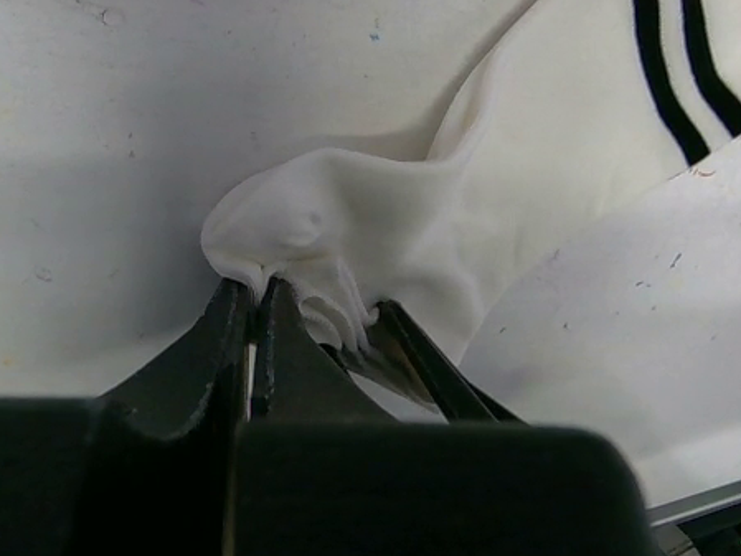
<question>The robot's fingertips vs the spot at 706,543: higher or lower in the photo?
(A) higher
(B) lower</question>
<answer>(A) higher</answer>
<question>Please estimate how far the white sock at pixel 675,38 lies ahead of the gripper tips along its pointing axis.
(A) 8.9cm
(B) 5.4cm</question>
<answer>(B) 5.4cm</answer>
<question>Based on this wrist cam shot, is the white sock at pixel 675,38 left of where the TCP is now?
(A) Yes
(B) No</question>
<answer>(B) No</answer>
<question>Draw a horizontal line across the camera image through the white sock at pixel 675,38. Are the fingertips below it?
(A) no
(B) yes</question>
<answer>(B) yes</answer>
